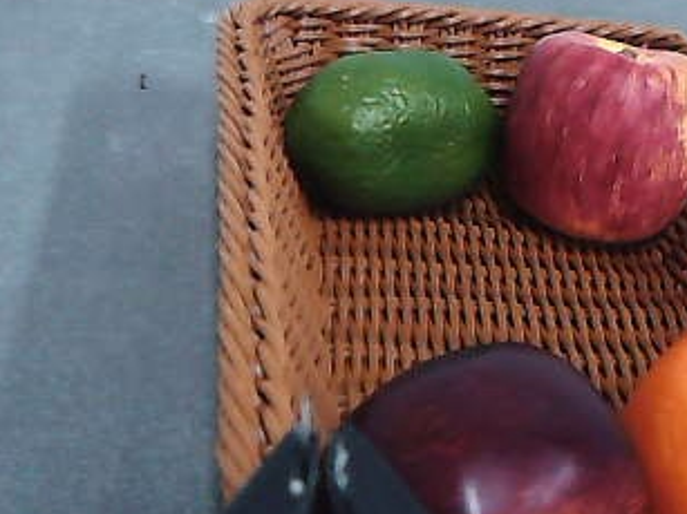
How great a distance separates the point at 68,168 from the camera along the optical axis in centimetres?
39.2

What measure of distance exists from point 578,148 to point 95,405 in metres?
0.175

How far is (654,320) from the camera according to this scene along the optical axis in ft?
1.121

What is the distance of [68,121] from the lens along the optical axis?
42.3cm

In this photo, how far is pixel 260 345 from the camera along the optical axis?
0.730ft

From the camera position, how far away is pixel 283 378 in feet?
0.704

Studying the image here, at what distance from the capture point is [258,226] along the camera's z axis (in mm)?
259

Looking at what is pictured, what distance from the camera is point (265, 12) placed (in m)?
0.381

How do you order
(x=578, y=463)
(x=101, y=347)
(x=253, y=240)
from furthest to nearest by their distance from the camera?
(x=101, y=347), (x=253, y=240), (x=578, y=463)

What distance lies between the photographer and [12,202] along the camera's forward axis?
368mm

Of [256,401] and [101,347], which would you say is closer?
[256,401]

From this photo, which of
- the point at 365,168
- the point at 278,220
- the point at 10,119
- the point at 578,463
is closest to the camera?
the point at 578,463

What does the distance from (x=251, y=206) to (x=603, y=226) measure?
13.9 cm

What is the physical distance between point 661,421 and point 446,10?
222mm

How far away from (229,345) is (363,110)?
134 millimetres

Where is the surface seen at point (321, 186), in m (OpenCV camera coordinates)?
(-0.008, -0.024, 0.350)

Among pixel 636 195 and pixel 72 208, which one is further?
pixel 72 208

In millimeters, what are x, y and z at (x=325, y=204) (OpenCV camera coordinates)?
(-6, -19, 360)

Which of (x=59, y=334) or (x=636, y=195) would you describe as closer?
(x=59, y=334)

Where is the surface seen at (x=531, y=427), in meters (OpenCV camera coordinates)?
(0.037, 0.034, 0.203)

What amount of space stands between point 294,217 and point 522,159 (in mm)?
88

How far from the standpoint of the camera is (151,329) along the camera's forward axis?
0.321 metres

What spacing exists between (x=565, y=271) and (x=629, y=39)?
0.115 meters
